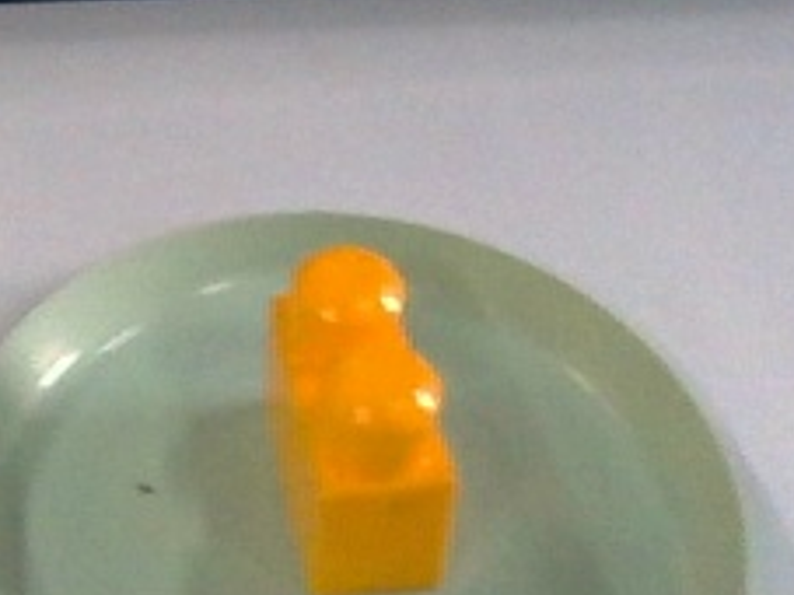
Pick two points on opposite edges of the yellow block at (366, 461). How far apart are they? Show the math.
Physical size ~ 7.7 cm
Edge pixels: (331, 246), (388, 591)
Size in pixels = sqrt((388 - 331)**2 + (591 - 246)**2) = 350 px
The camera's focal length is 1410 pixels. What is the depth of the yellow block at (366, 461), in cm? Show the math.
Depth = focal length * physical size / size in pixels = 1410 * 7.7 / 350 = 31.0 cm
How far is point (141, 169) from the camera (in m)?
0.453
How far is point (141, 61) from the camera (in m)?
0.512
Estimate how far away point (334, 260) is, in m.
0.324
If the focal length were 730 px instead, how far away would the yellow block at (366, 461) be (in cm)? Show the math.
Depth = focal length * physical size / size in pixels = 730 * 7.7 / 350 = 16.1 cm
